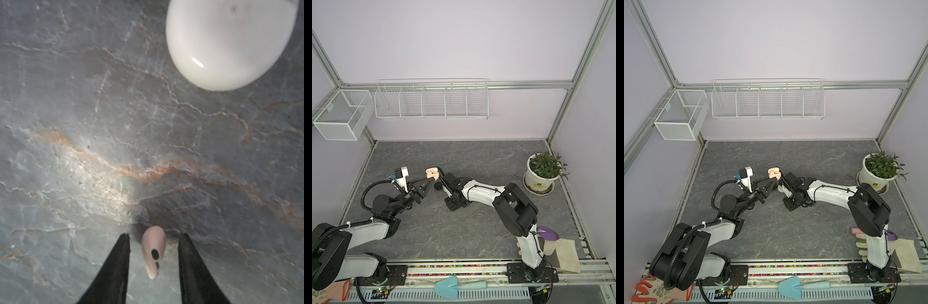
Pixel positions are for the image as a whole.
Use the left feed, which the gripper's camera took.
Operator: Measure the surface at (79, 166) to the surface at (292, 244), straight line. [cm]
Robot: 12.7cm.
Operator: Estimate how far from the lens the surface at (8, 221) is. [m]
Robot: 0.116m.
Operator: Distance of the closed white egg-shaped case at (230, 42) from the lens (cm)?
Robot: 6.4cm.
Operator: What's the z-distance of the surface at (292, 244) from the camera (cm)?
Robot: 9.5cm.
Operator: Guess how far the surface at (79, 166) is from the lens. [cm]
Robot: 10.2cm.
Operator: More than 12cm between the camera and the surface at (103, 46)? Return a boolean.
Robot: False
